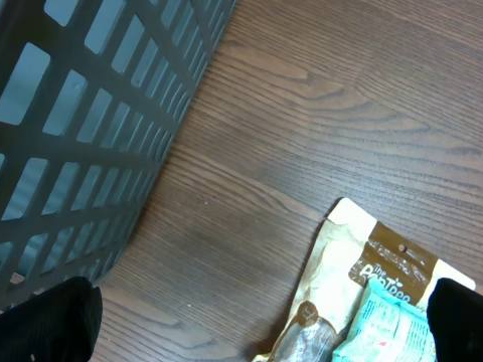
Where do I need to move, side to side and up and down, to be pointing at the grey slatted basket seen at (92, 140)?
A. right 3.2 inches, then up 0.7 inches
B. left 3.2 inches, then up 0.7 inches
-> B. left 3.2 inches, then up 0.7 inches
How far does the TCP still need to travel forward to reach the level of the brown-and-cream snack bag seen at (362, 251)?
A. 4.4 inches
B. 1.7 inches
C. 2.7 inches
D. 7.0 inches
-> D. 7.0 inches
How far is it, along the gripper's heading, from the fingertips to the grey slatted basket seen at (92, 140)?
A. 6.9 inches
B. 1.8 inches
C. 3.5 inches
-> C. 3.5 inches
For alignment with the brown-and-cream snack bag seen at (362, 251), would you move the gripper left or right?
A. right
B. left
-> A. right
